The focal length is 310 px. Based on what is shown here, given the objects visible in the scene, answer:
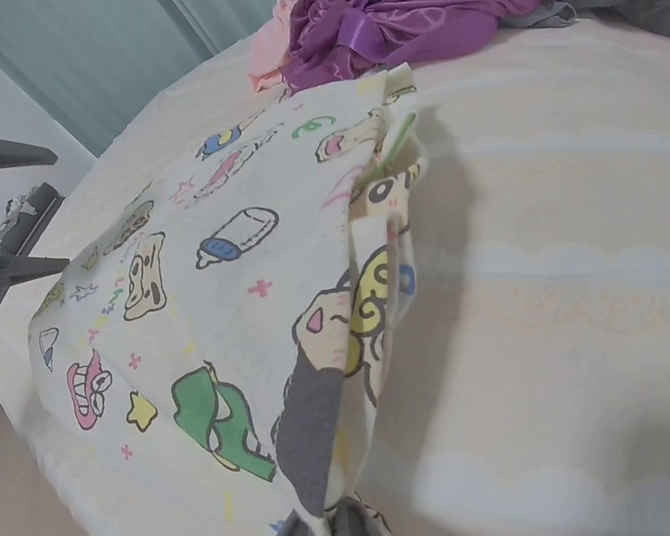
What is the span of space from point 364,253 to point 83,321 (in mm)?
179

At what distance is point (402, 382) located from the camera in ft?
0.317

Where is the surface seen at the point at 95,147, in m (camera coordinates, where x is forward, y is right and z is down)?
(2.110, -1.878, -1.068)

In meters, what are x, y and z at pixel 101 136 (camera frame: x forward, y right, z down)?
(2.003, -1.735, -1.097)

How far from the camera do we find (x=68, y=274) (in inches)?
8.03

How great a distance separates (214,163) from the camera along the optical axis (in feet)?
0.598

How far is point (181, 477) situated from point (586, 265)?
0.558ft

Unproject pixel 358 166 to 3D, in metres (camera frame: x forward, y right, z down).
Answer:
(0.113, 0.008, -0.037)

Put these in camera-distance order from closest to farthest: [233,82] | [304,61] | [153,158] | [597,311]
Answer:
[597,311], [304,61], [153,158], [233,82]

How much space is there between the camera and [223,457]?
0.283 ft

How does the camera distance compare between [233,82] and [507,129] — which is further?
[233,82]

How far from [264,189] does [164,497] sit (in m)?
0.143

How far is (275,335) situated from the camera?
0.088 metres

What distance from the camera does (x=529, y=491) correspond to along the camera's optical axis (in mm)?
62

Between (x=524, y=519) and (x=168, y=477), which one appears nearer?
(x=524, y=519)

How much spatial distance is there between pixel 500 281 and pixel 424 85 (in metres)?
0.181

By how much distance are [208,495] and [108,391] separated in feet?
0.258

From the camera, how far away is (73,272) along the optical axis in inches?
7.97

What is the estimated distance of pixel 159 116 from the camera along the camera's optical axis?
2.555 ft

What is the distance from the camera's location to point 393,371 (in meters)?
0.101

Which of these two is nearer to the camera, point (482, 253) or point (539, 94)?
point (482, 253)

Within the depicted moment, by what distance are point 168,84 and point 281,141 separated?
2.048m

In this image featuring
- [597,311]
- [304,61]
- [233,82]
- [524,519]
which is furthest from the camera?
[233,82]
